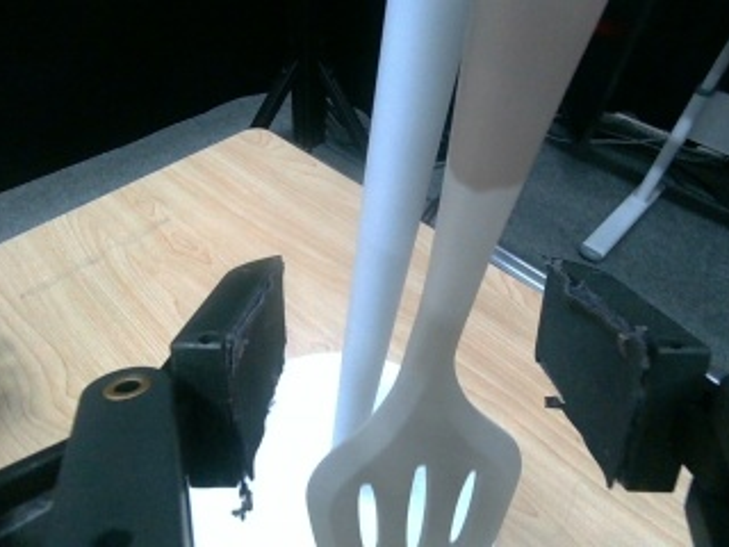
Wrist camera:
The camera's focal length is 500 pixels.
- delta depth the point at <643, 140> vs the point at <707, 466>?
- About 174.5 cm
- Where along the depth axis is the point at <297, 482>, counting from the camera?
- About 33.4 cm
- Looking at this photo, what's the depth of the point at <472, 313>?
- About 45.7 cm
